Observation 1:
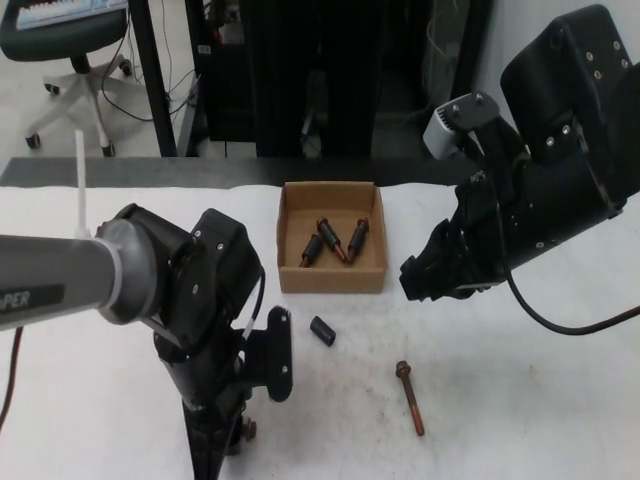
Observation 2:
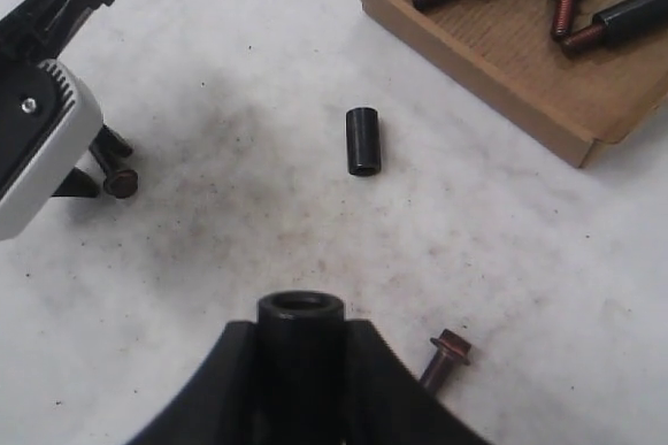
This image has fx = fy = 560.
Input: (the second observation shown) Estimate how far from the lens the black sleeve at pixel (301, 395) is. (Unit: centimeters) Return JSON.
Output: {"result_cm": 10.6}
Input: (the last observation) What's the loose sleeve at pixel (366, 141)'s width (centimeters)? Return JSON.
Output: {"result_cm": 1.8}
